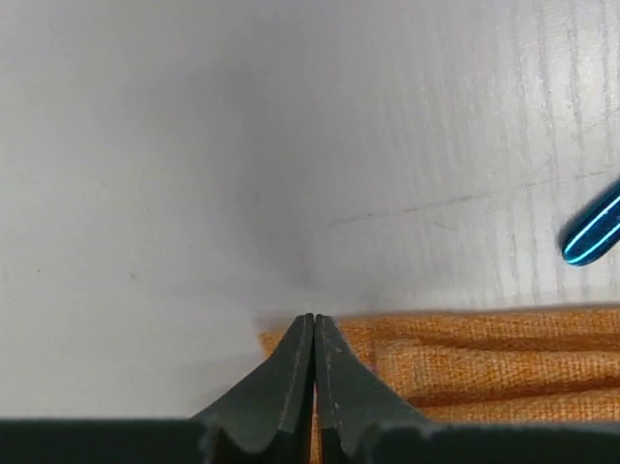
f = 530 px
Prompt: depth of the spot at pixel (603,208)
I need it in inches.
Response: 5.1 in.

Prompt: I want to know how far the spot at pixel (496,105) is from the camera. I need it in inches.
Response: 5.0 in.

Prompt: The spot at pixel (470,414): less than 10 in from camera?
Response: Yep.

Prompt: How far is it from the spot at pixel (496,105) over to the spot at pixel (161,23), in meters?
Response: 0.086 m.

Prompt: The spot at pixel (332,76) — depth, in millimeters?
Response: 134 mm.

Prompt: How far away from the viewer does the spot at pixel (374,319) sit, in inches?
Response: 6.1 in.

